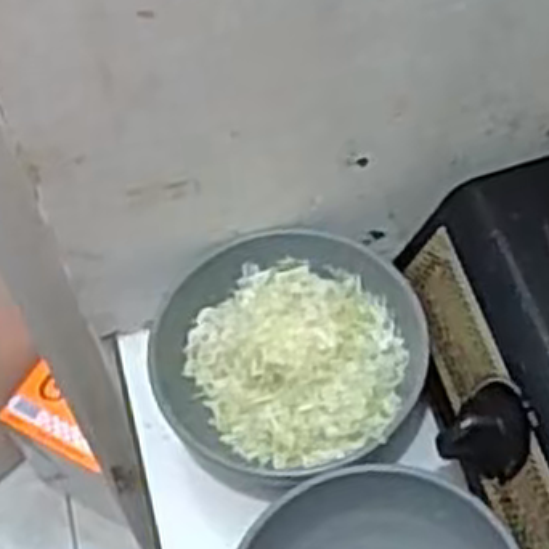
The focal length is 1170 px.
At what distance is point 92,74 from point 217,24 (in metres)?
0.066

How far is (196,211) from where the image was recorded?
695 mm

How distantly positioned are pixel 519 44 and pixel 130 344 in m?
0.320

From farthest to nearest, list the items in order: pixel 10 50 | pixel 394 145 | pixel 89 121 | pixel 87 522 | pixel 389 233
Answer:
1. pixel 87 522
2. pixel 389 233
3. pixel 394 145
4. pixel 89 121
5. pixel 10 50

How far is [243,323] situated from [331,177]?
101 mm

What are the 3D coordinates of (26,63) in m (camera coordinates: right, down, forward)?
(-0.115, -0.098, 0.570)

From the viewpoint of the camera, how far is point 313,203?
71.3 centimetres

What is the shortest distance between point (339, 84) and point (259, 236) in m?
0.132

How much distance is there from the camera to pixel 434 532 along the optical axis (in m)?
0.650

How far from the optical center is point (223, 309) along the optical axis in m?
0.740

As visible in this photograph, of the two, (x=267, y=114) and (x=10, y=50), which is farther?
(x=267, y=114)

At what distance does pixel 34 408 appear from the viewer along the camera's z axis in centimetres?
141.9

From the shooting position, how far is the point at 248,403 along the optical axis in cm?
70.9

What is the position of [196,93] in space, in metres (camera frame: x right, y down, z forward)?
(-0.039, -0.092, 0.613)

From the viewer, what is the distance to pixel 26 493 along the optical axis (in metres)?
1.565

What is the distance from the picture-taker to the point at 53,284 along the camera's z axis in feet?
4.177

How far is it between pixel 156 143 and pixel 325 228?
13.8cm

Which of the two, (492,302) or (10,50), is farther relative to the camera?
(492,302)

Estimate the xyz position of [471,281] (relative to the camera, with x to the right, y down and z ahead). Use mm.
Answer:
(112, 4, 662)

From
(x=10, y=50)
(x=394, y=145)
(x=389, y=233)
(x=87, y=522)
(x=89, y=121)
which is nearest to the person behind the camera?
(x=10, y=50)

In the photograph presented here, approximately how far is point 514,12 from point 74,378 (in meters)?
0.906

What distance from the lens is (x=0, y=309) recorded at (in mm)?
1289
